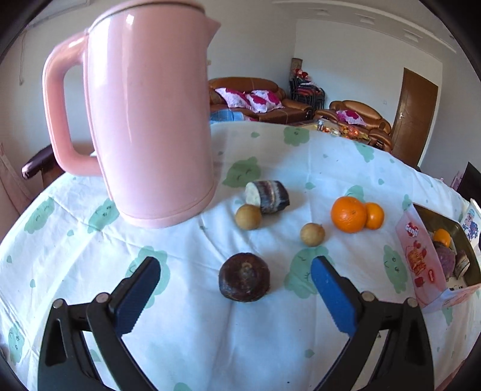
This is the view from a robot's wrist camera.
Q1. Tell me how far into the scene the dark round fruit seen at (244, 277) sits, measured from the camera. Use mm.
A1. 128 millimeters

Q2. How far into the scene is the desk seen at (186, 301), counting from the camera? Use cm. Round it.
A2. 13 centimeters

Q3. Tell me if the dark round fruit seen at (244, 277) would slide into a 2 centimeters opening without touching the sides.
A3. No

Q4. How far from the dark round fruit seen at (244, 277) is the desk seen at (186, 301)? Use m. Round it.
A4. 0.05 meters

